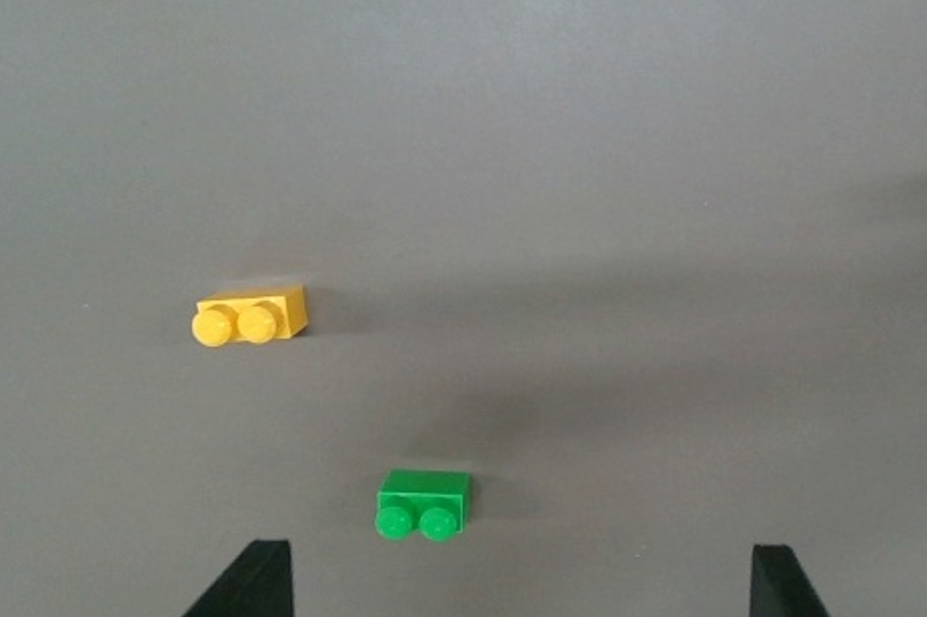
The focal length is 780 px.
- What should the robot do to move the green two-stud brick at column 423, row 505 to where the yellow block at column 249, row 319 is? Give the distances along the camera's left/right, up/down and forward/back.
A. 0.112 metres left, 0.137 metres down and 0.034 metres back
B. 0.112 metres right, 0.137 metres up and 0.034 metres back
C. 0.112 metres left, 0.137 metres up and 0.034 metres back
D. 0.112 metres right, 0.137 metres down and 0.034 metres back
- C. 0.112 metres left, 0.137 metres up and 0.034 metres back
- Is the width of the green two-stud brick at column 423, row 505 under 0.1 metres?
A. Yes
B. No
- A. Yes
